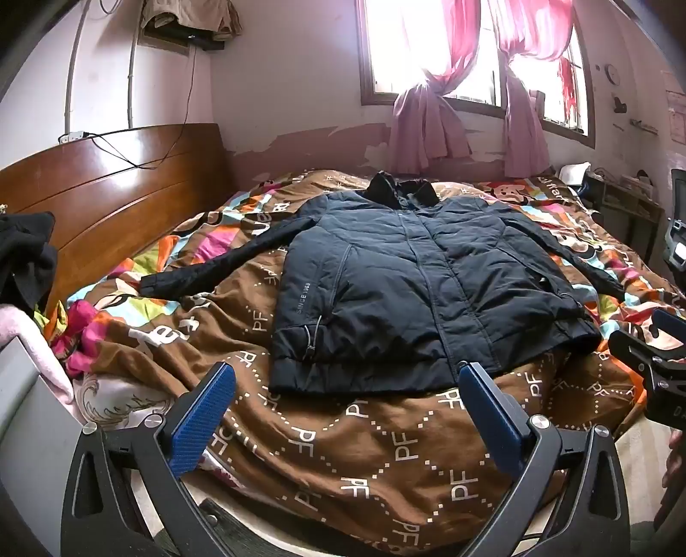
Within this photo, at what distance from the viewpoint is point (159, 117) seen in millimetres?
776

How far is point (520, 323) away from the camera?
0.906 ft

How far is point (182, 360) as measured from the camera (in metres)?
0.30

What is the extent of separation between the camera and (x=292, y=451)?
22.3 centimetres

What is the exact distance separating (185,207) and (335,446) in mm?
1150

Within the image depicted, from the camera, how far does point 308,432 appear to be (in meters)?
0.24

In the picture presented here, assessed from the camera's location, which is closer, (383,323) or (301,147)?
(383,323)

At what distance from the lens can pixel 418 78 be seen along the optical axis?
109.1cm

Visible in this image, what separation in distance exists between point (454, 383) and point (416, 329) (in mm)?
84

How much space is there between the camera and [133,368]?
0.745 ft

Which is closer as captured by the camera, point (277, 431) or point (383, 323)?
point (277, 431)

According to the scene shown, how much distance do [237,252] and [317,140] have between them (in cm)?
112.8

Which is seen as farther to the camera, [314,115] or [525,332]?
[314,115]

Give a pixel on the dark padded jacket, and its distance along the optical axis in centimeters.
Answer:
[411,278], 38.9 centimeters

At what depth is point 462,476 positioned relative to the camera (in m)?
0.18

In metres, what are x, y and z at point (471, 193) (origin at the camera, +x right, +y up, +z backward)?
(0.434, 0.328, -0.784)

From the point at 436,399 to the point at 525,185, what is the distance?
1.51 meters

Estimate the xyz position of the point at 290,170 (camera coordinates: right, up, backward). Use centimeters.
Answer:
(-31.9, 70.5, -143.4)
